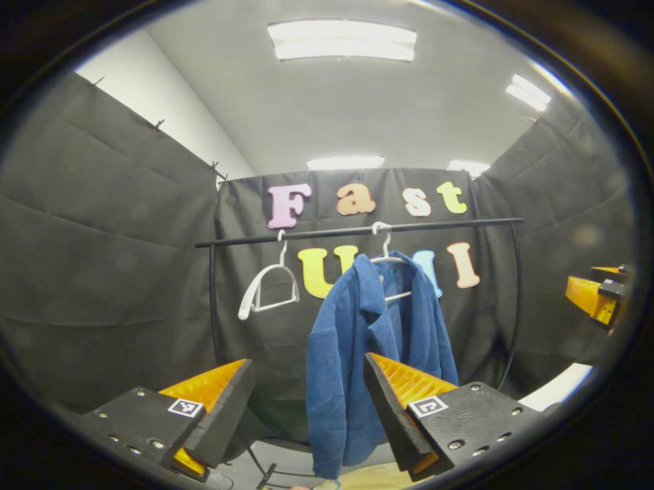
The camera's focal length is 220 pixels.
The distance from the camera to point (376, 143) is 234.1 cm.
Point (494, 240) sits 103.6 cm from the camera.
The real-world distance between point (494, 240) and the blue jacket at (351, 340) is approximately 120.6 cm.
